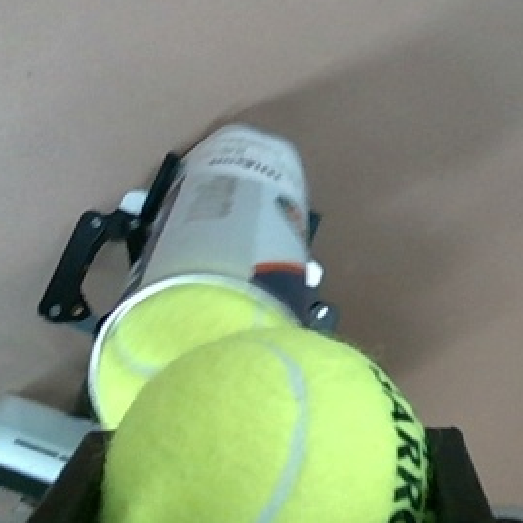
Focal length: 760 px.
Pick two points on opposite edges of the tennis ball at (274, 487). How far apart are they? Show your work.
Physical size ≈ 5.7 cm
Opposite edges: (104, 487), (428, 487)
Size in pixels = 428 - 104 = 324 px
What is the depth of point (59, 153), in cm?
44.1
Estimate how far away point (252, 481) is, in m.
0.118
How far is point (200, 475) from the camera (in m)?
0.121
